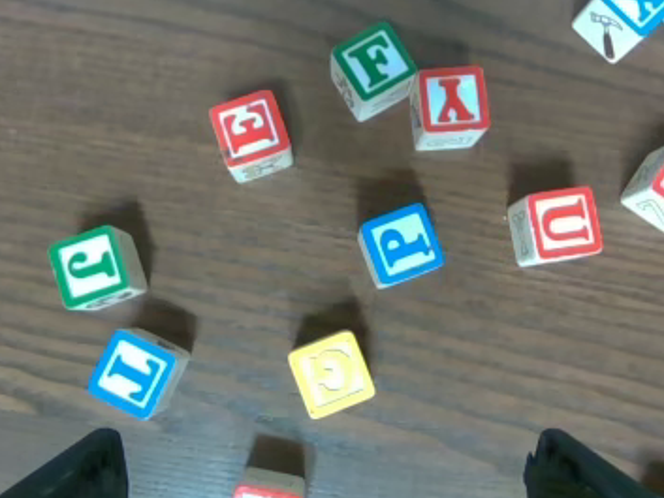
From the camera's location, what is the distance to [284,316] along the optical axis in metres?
0.29

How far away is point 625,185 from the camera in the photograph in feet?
1.00

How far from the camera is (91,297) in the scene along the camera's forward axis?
0.867 ft

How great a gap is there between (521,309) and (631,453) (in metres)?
0.09

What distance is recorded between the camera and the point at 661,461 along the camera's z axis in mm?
290

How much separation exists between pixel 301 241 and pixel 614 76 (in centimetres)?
18.0

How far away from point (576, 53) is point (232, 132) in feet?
0.59

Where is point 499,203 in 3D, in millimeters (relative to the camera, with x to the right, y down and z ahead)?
(82, -22, 303)

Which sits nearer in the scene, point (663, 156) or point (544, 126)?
point (663, 156)

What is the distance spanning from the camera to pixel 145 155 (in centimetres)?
30.3

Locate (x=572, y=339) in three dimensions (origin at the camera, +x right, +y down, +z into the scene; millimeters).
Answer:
(116, 44, 296)

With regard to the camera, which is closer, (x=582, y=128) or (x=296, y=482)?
(x=296, y=482)

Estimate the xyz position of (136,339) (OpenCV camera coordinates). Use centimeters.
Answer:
(-8.5, 3.9, 26.2)

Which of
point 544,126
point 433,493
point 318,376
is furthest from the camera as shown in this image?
point 544,126

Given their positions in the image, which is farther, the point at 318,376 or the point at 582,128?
the point at 582,128

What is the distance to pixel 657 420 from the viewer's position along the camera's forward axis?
292mm

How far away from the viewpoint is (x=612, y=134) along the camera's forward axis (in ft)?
1.01

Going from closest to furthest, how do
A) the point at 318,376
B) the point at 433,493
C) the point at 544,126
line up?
1. the point at 318,376
2. the point at 433,493
3. the point at 544,126

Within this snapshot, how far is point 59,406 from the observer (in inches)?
11.33

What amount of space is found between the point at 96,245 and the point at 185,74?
3.95 inches

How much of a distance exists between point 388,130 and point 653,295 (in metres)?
0.15

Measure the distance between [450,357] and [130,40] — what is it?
226mm

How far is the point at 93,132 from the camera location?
30.3 centimetres
